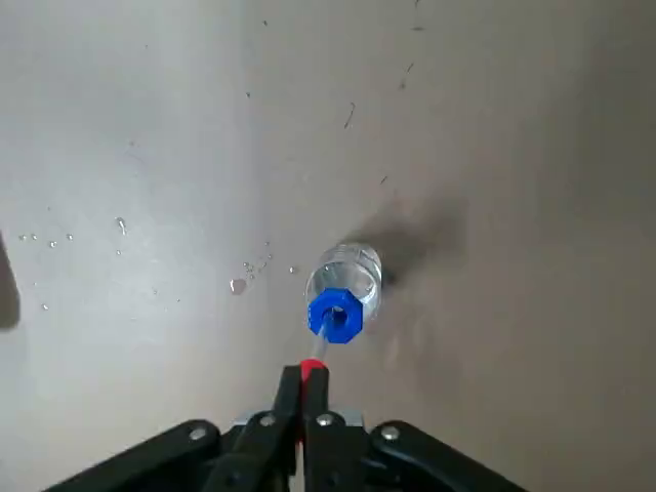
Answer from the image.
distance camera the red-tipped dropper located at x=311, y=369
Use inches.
Around 5.6 inches.
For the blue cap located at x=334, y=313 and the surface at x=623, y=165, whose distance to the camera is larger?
The surface at x=623, y=165.
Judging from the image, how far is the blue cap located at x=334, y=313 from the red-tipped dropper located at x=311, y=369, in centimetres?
Around 11.2 centimetres.
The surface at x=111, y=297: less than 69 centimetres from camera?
Yes.
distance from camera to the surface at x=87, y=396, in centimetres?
Around 42.4 centimetres.
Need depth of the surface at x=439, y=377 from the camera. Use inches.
Around 14.4 inches.
